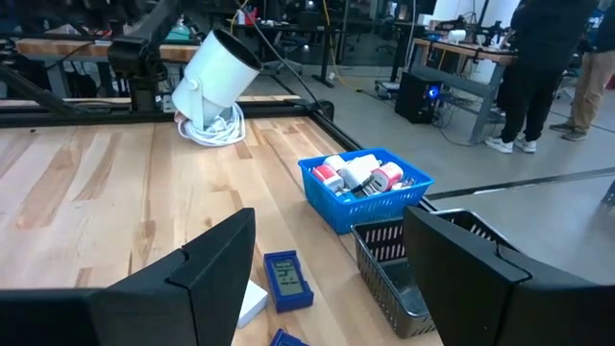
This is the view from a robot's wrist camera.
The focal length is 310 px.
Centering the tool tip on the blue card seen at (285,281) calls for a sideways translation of 3.1 centimetres left.
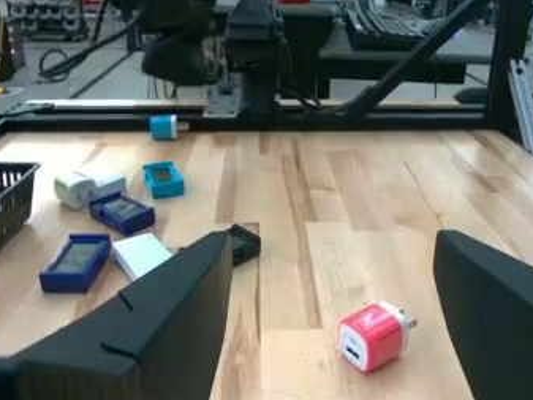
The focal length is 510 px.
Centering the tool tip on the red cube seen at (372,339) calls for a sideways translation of 3.9 centimetres right.
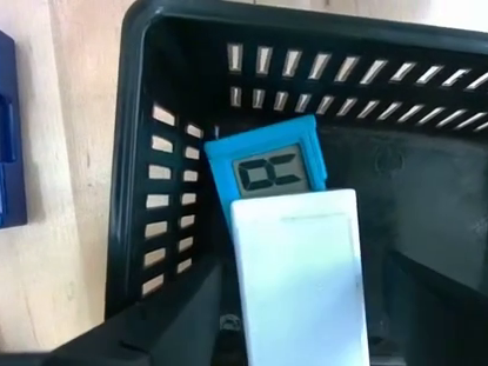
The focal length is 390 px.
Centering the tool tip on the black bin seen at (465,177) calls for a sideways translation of 5.8 centimetres right.
